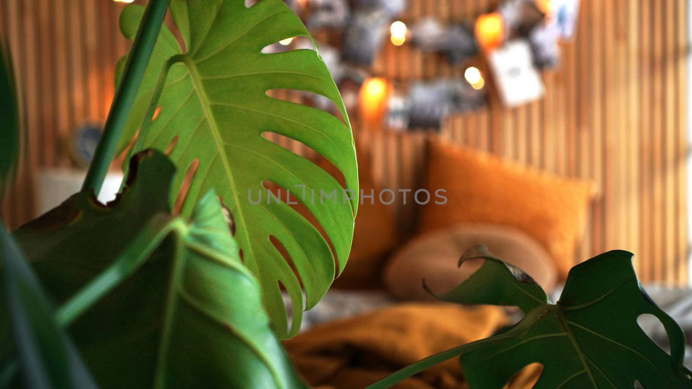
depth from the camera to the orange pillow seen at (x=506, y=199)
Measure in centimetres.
241
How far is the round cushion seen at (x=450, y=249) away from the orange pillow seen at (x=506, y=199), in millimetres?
307
